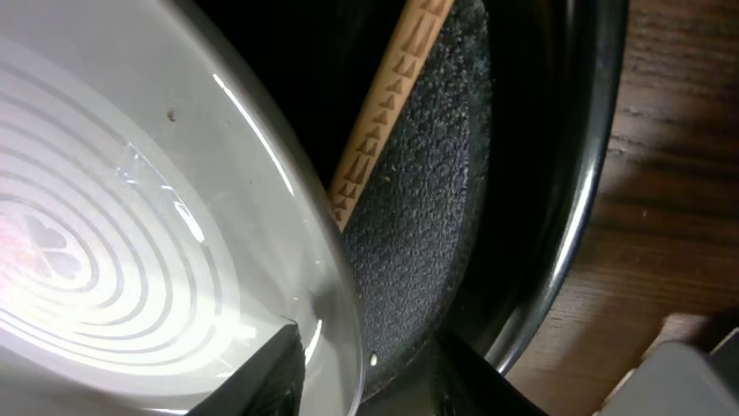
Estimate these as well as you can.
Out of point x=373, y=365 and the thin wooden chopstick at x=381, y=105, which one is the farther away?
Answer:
Point x=373, y=365
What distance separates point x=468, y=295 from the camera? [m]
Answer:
0.113 m
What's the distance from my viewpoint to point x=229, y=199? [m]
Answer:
0.088 m
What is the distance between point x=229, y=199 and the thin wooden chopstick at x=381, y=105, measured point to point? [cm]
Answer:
4.2 cm
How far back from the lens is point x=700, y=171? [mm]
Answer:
88 mm
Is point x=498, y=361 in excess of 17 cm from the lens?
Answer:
No
